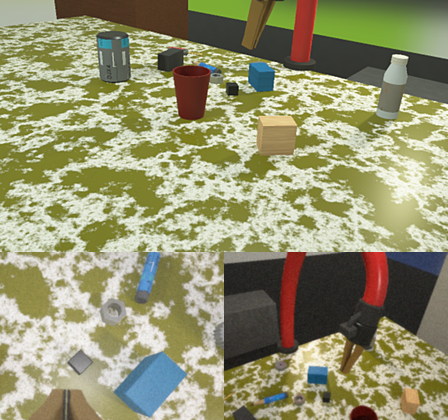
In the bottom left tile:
The marker at (x=149, y=272) and the box at (x=150, y=384) sit about 164mm from each other.
Looking through the camera, the marker at (x=149, y=272) is about 306mm away.
Of the cube at (x=80, y=362) and the spot at pixel (x=65, y=314), the more remote from the camera is the spot at pixel (x=65, y=314).
From the viewpoint of this photo, the box at (x=150, y=384) is 230mm away.
The depth of the nut at (x=116, y=306) is 291mm.
